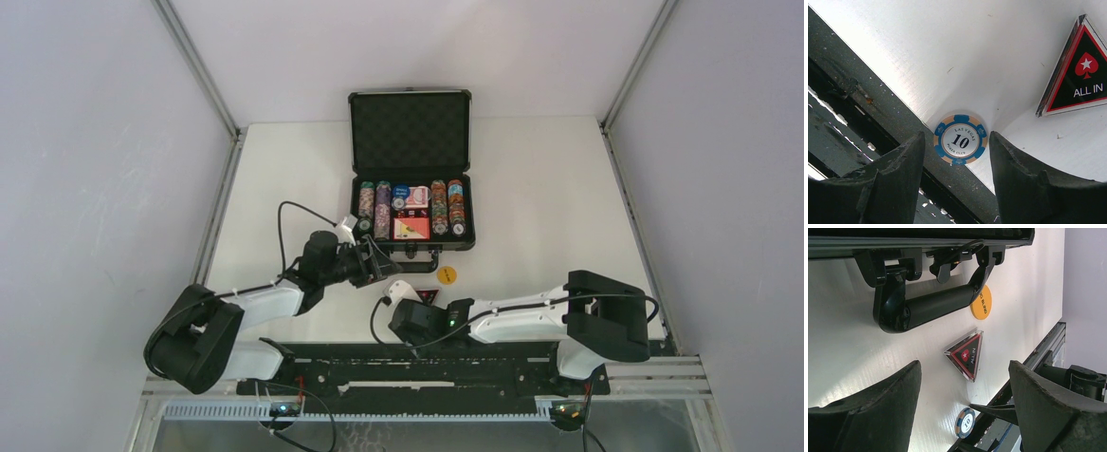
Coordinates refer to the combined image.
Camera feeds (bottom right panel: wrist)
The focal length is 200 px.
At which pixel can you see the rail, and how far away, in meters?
[1044,351], 0.536 meters

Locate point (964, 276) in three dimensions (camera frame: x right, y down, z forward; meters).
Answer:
(0.009, -0.075, 0.238)

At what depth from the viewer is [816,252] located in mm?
92

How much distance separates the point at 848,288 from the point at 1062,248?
0.640 meters

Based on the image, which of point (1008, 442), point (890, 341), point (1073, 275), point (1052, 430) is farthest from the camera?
point (1073, 275)

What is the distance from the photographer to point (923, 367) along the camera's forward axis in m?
0.203

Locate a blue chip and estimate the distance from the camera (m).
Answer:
[965, 421], 0.270 m

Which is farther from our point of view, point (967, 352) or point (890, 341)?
point (967, 352)

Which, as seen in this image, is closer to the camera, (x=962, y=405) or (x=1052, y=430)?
(x=1052, y=430)

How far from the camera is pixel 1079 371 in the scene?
43.3cm

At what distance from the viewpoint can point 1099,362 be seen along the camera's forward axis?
2.294ft

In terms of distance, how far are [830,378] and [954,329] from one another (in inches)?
5.17

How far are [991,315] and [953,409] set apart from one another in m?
0.144

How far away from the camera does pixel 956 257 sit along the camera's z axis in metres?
0.157

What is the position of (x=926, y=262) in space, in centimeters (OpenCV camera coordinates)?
(-2.9, -7.2, 18.9)

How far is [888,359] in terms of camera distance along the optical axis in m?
0.172

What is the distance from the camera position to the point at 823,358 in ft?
0.441

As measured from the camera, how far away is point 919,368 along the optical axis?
0.464 feet

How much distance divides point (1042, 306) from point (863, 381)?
1.467 feet
